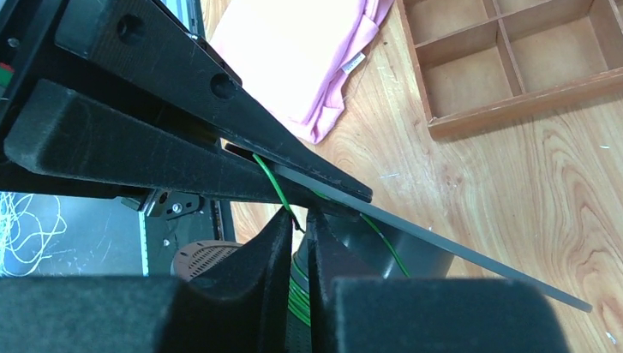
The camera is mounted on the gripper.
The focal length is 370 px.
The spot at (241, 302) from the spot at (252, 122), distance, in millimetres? Approximately 84 millimeters
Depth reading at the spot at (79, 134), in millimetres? Approximately 90 millimeters
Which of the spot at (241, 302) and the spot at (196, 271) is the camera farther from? The spot at (196, 271)
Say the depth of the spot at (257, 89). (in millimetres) Approximately 477 millimeters
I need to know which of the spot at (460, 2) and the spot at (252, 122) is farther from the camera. The spot at (460, 2)
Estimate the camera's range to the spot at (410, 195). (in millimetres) Approximately 397 millimeters
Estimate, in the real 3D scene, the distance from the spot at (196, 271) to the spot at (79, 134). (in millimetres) Approximately 111 millimeters
